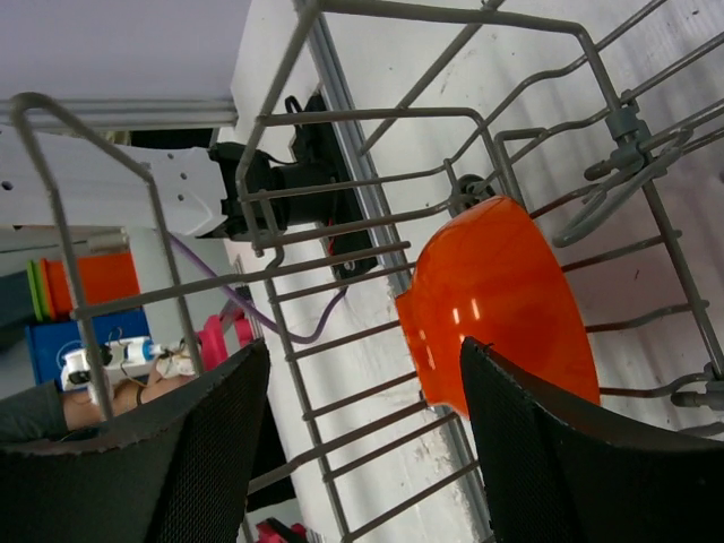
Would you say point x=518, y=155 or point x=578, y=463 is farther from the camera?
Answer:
Point x=518, y=155.
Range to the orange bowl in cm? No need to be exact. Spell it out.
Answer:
Sixteen centimetres.
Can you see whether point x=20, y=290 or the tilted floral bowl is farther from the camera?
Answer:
Not found.
